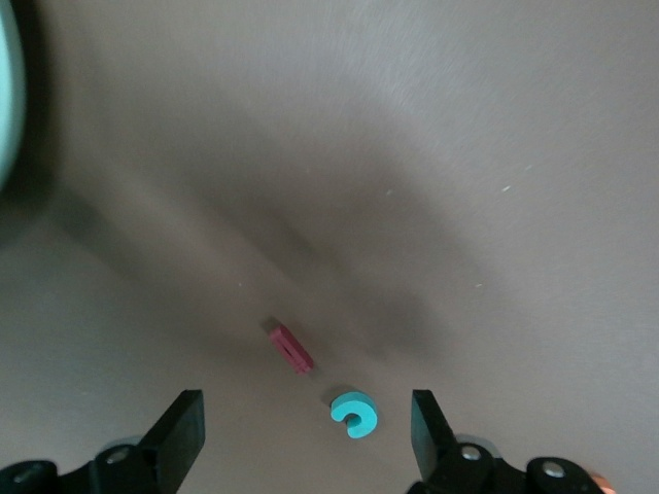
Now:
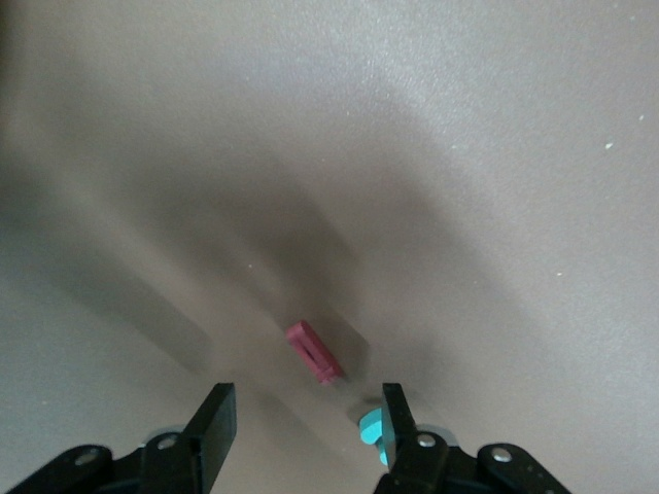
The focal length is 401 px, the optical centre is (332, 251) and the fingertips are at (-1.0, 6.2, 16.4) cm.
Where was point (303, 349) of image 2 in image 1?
[282, 347]
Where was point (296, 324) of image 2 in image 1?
[276, 328]
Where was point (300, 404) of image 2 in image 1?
[279, 392]
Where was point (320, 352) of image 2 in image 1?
[296, 350]
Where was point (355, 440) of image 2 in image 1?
[327, 419]
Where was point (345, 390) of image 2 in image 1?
[319, 378]
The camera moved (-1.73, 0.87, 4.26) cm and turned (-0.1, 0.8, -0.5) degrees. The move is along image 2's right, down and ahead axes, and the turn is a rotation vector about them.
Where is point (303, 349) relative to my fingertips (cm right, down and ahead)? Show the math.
Match in image 1: (282, 347)
Lens distortion: small
Corrected for the turn = (282, 347) rotated by (0.1, -0.8, 0.5) degrees = (275, 346)
Parallax in x = 275 - 303 = -28 px
Pixels from centre = 275 - 332 = -57 px
Depth = (focal length * move right - pixels from centre * move ahead) / parallax = (401 * (-1.73) - (-57) * 4.26) / (-28) = (-693.73 - (-242.82)) / (-28) = -450.91 / (-28) = 16.1 cm
Right of the camera = (x - centre x) * depth / focal length = (303 - 332) * 16.1 / 401 = -1.2 cm
Down from the camera = (y - centre y) * depth / focal length = (349 - 251) * 16.1 / 401 = 3.9 cm
From the fingertips = (right, down, depth) - fingertips = (-1.2, 3.9, 16.1) - (-1.0, 6.2, 16.4) = (-0.2, -2.3, -0.3) cm
Between the fingers? no
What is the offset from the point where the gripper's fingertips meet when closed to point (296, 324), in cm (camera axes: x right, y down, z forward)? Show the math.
Match in image 1: (276, 328)
Lens distortion: small
Corrected for the turn = (276, 328) rotated by (0.1, -0.8, 0.5) degrees = (270, 327)
Parallax in x = 270 - 296 = -26 px
Pixels from centre = 270 - 332 = -62 px
Depth = (focal length * move right - pixels from centre * move ahead) / parallax = (401 * (-1.73) - (-62) * 4.26) / (-26) = (-693.73 - (-264.12)) / (-26) = -429.61 / (-26) = 16.5 cm
Right of the camera = (x - centre x) * depth / focal length = (296 - 332) * 16.5 / 401 = -1.5 cm
Down from the camera = (y - centre y) * depth / focal length = (324 - 251) * 16.5 / 401 = 3.0 cm
From the fingertips = (right, down, depth) - fingertips = (-1.5, 3.0, 16.5) - (-1.0, 6.2, 16.4) = (-0.5, -3.2, 0.1) cm
Between the fingers? no
